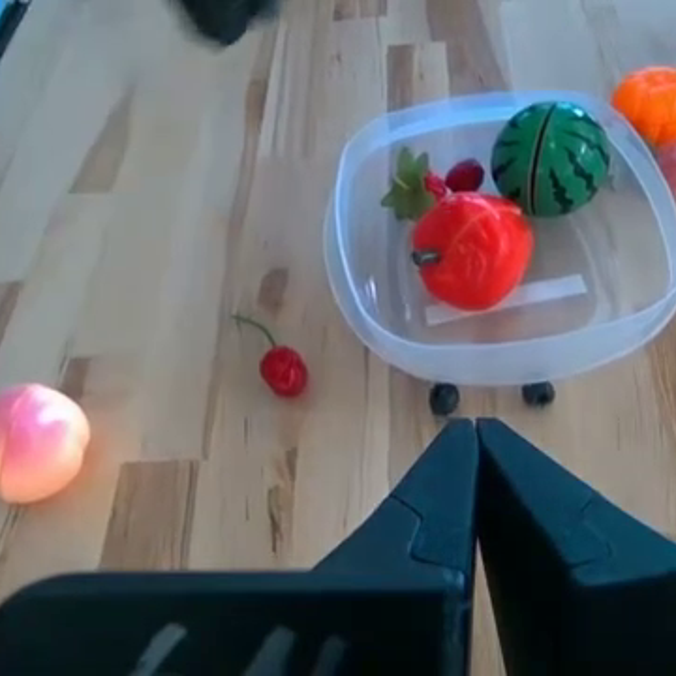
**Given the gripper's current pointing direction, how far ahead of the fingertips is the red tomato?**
20.2 centimeters forward.

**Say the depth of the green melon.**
Somewhere near 32.0 centimeters.

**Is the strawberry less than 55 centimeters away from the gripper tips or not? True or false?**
true

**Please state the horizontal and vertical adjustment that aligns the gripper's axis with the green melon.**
I'd say 5.4 centimeters right and 3.8 centimeters up.

